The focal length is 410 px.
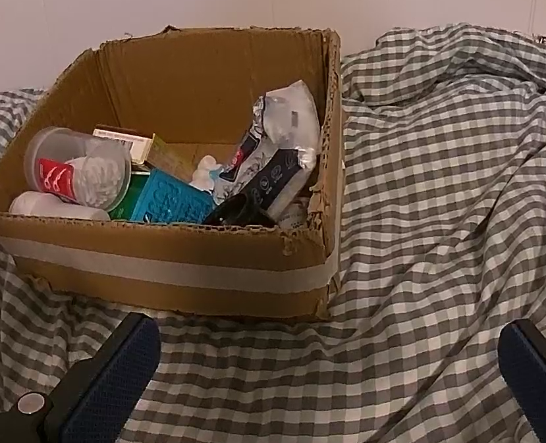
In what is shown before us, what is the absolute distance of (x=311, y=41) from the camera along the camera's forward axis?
35.4cm

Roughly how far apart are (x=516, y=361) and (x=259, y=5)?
489 millimetres

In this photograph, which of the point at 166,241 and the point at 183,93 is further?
the point at 183,93

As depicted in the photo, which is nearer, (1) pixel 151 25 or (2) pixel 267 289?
(2) pixel 267 289

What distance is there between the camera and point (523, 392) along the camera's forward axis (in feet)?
0.274

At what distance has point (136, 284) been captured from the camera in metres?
0.281

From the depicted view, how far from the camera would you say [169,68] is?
39.3 cm

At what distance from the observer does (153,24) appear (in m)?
0.490

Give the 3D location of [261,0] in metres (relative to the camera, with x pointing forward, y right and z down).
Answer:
(0.456, -0.020, -0.274)

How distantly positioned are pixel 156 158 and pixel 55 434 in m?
0.306

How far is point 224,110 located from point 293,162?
153mm

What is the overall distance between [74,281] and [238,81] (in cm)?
24.5

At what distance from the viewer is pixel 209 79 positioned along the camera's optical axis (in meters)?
0.396

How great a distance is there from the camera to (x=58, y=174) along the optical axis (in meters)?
0.291

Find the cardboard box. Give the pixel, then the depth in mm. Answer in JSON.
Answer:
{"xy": [174, 280], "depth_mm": 269}

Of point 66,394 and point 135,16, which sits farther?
point 135,16

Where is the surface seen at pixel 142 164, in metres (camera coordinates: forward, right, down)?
(0.337, -0.113, -0.047)

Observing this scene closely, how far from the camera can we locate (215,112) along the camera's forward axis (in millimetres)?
420
